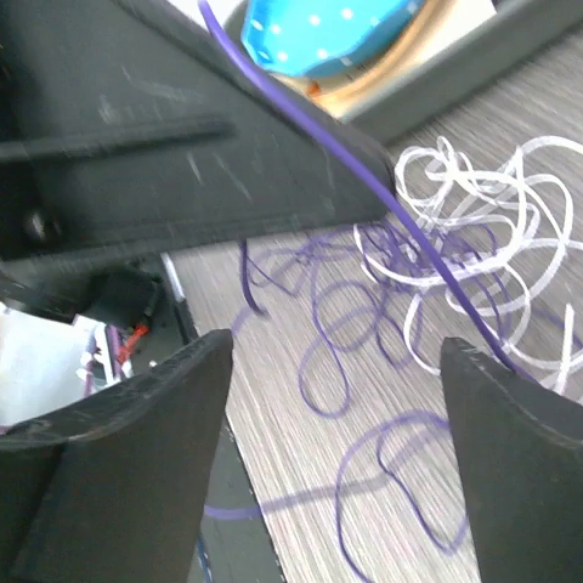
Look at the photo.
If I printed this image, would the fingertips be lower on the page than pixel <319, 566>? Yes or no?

no

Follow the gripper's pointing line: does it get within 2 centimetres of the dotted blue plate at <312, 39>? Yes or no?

no

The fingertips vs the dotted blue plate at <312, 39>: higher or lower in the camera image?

lower

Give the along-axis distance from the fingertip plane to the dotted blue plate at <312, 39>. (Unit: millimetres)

325

